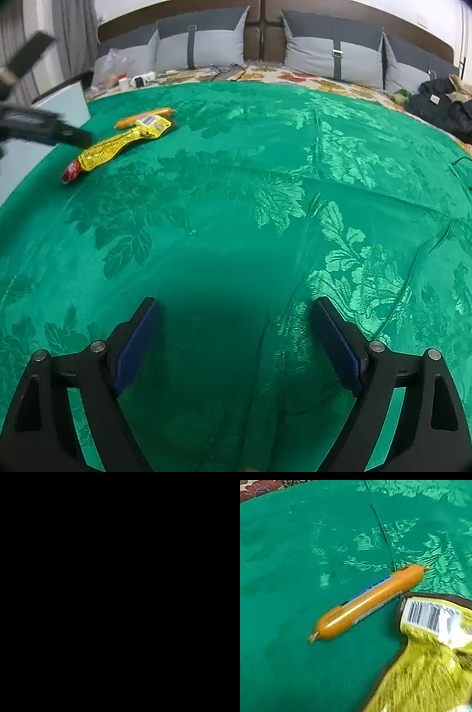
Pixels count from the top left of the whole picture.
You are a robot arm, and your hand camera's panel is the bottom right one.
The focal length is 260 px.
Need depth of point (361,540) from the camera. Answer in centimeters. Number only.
24.2
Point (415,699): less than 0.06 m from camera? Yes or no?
No
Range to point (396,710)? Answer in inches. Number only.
4.7
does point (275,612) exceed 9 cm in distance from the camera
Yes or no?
Yes
